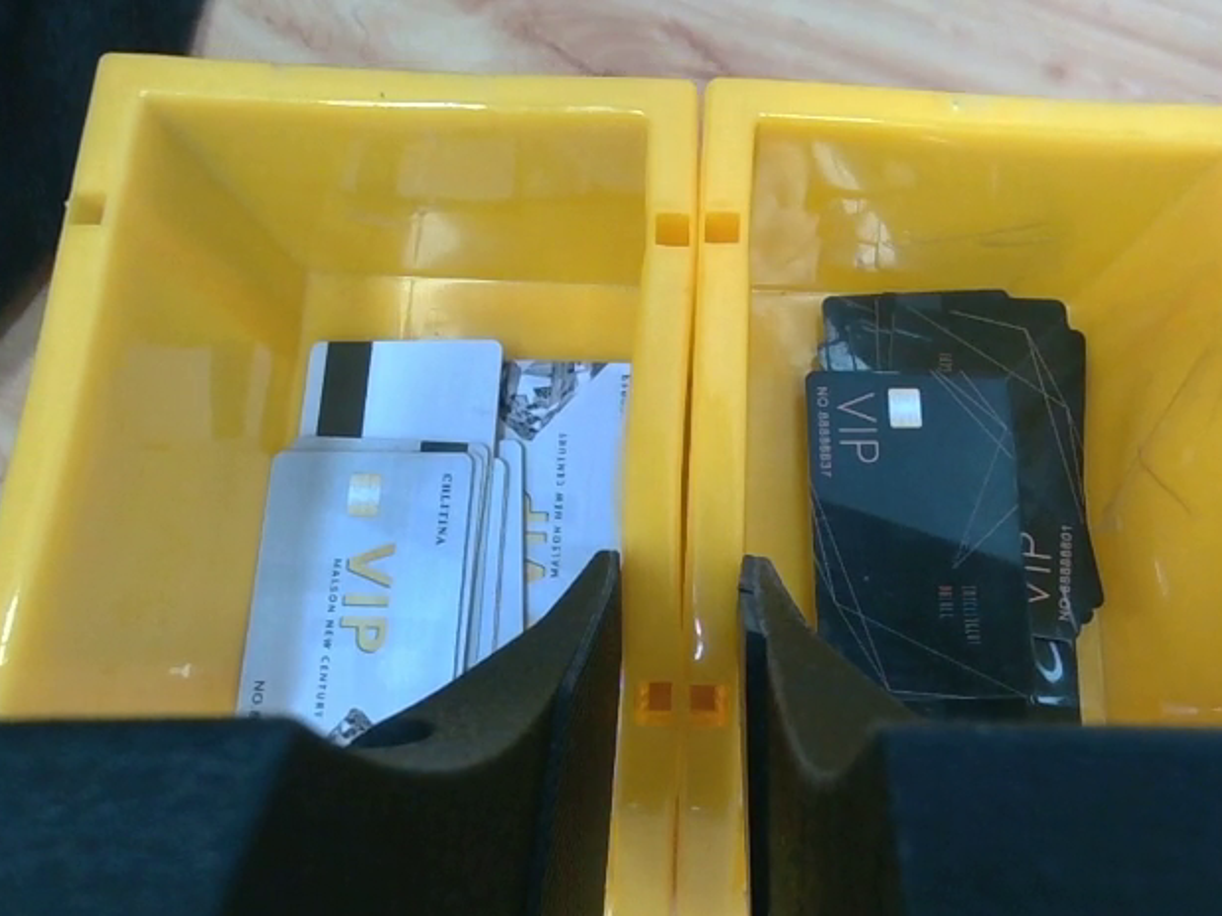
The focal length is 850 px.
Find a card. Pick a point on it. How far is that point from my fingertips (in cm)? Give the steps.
Where the fingertips would meet: at (686, 580), depth ≈ 14.9 cm
Card: at (922, 616), depth ≈ 19.7 cm
Ahead = object depth - fingertip depth = 19.7 - 14.9 = 4.8 cm
Right of the fingertips ≈ 5.3 cm
Down from the fingertips ≈ 1.5 cm
Total distance = √(ahead² + right² + down²) = √(4.8² + 5.3² + 1.5²) = 7.3 cm
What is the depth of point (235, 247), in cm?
19.6
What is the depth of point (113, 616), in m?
0.159
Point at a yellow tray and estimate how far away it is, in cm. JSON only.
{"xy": [312, 206], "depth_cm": 19.8}
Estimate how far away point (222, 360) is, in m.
0.191
